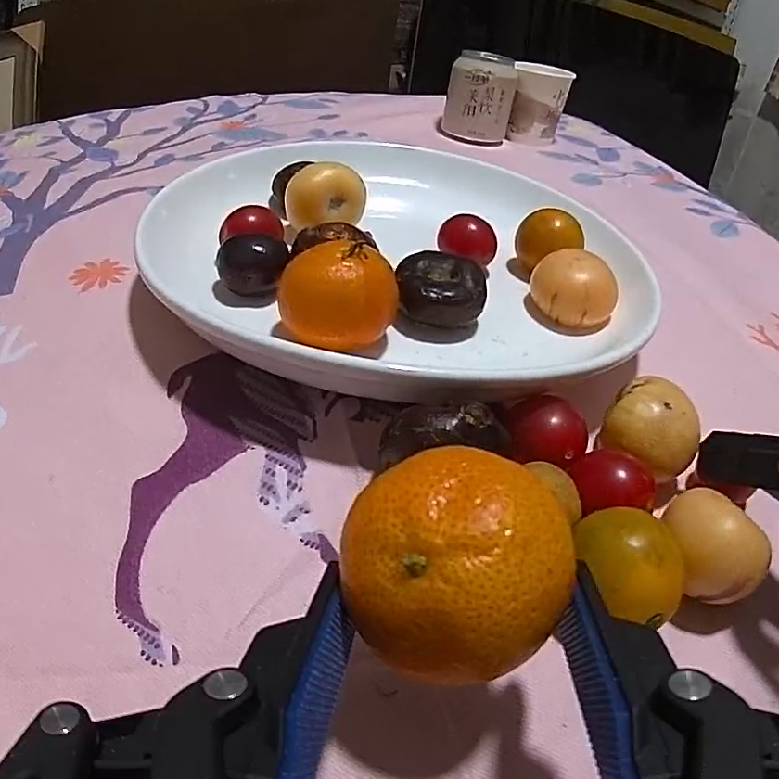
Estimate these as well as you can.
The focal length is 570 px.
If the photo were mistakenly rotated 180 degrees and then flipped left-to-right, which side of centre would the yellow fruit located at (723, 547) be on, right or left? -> right
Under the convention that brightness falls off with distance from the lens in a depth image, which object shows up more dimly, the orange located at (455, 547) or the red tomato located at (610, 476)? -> the red tomato
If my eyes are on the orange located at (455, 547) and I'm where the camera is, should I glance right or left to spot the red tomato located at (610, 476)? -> right
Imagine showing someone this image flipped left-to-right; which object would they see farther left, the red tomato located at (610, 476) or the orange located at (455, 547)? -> the red tomato
